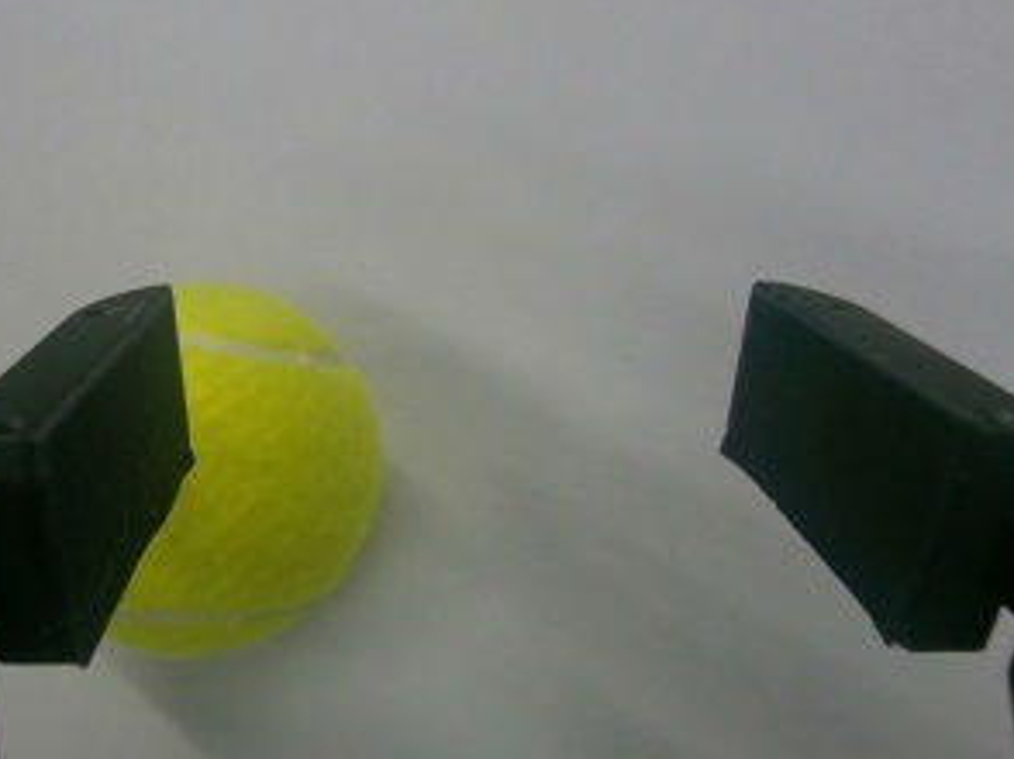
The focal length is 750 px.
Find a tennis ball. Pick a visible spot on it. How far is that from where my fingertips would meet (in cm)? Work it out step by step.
Where the fingertips would meet: at (464, 402), depth ≈ 11.2 cm
Tennis ball: at (256, 543), depth ≈ 11.6 cm
Ahead = object depth − fingertip depth = 11.6 − 11.2 = 0.4 cm
Right of the fingertips ≈ -3.2 cm
Down from the fingertips ≈ 2.2 cm
Total distance = √(ahead² + right² + down²) = √(0.4² + (-3.2)² + 2.2²) = 3.9 cm
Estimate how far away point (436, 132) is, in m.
0.21
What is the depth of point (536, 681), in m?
0.14
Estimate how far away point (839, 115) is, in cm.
18.5
